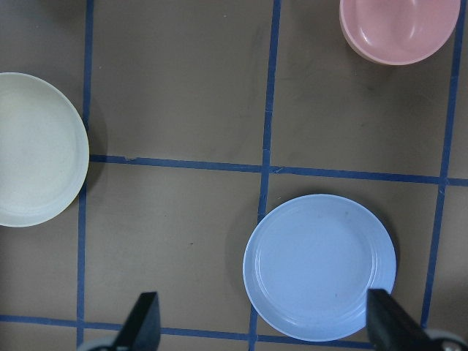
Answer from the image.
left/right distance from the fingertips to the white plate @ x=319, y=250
Best guess: 10.2 centimetres right.
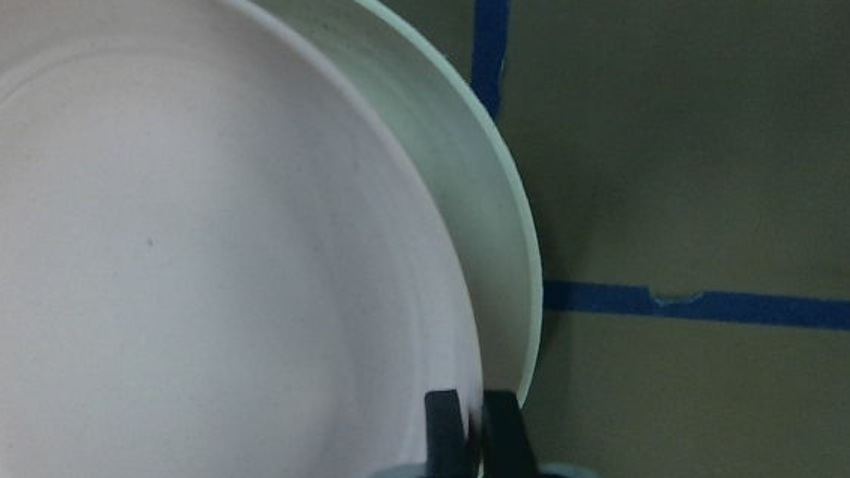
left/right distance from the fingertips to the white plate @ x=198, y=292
Best guess: 7.1 centimetres left.
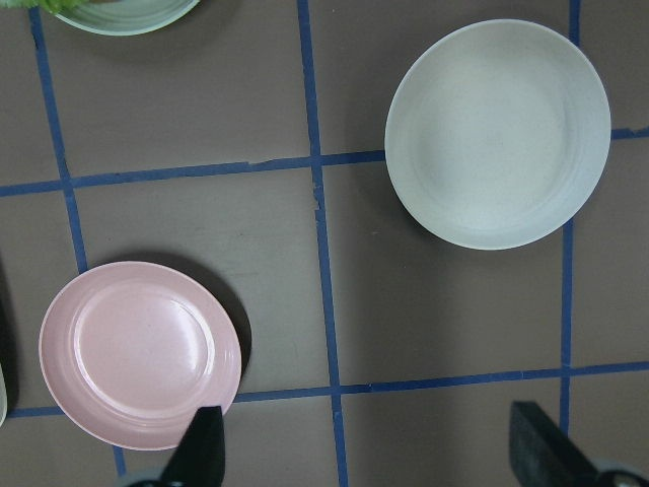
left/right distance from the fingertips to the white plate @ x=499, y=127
Best guess: 14.6 centimetres right.
